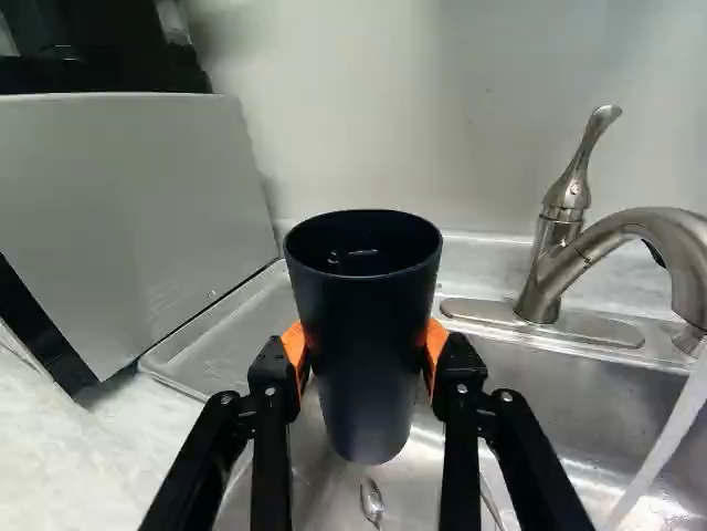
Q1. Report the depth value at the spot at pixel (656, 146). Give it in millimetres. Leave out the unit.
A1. 329

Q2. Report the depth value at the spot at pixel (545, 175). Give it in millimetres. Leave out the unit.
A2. 390

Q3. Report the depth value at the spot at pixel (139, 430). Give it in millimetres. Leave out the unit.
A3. 284

